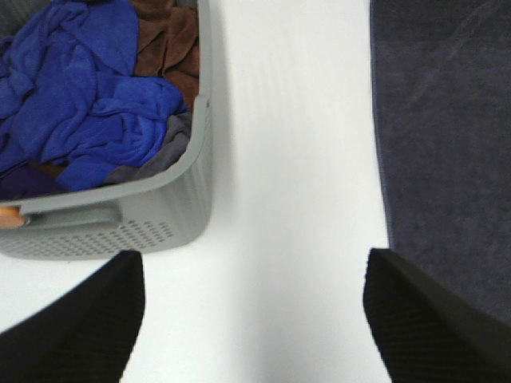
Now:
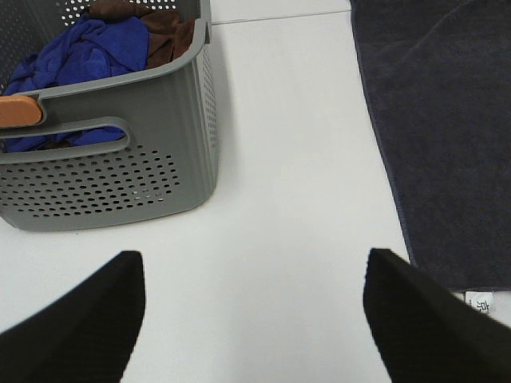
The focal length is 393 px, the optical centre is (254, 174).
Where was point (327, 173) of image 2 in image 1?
[324, 211]
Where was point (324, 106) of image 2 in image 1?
[329, 124]
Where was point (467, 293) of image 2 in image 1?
hidden
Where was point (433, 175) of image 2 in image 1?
[430, 223]
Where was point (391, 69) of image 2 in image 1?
[406, 81]
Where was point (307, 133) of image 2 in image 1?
[308, 159]
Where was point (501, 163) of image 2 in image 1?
[500, 213]
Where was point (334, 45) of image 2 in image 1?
[347, 41]
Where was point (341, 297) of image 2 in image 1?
[324, 354]
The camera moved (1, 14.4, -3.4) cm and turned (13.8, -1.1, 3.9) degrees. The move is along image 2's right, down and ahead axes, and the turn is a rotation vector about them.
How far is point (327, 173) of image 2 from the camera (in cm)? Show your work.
Match in image 1: (324, 211)
Lens distortion: small
With the camera's turn undone = (324, 211) rotated by (-13.8, 1.1, -3.9) degrees = (342, 305)
Shift in y = 305 - 173 = 132 px
Pixels from centre = 305 - 174 = 131 px
Depth = (focal length * move down - pixels from centre * move ahead) / shift = (393 * 14.4 - 131 * (-3.4)) / 132 = (5659.2 - (-445.4)) / 132 = 6104.6 / 132 = 46.2 cm
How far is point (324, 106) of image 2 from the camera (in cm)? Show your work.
Match in image 1: (329, 124)
Lens distortion: small
With the camera's turn undone = (329, 124) rotated by (-13.8, 1.1, -3.9) degrees = (336, 214)
Shift in y = 214 - 106 = 108 px
Pixels from centre = 214 - 174 = 40 px
Depth = (focal length * move down - pixels from centre * move ahead) / shift = (393 * 14.4 - 40 * (-3.4)) / 108 = (5659.2 - (-136)) / 108 = 5795.2 / 108 = 53.7 cm
